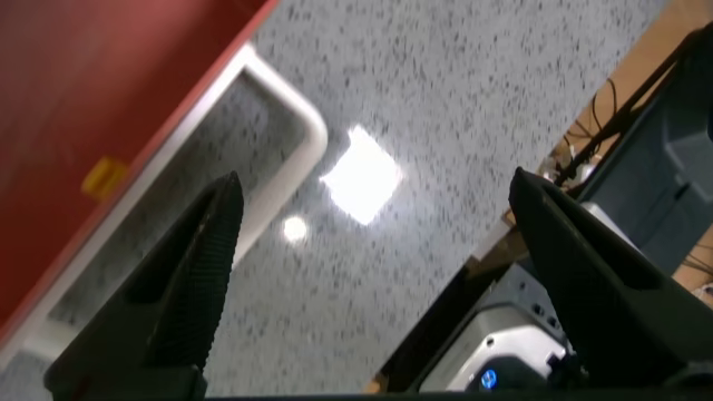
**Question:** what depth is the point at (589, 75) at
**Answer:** 243 millimeters

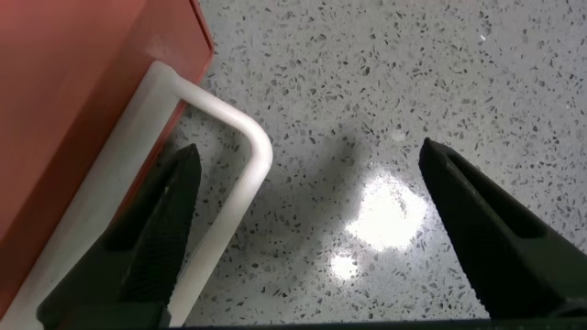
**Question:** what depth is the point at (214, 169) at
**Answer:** 158 millimeters

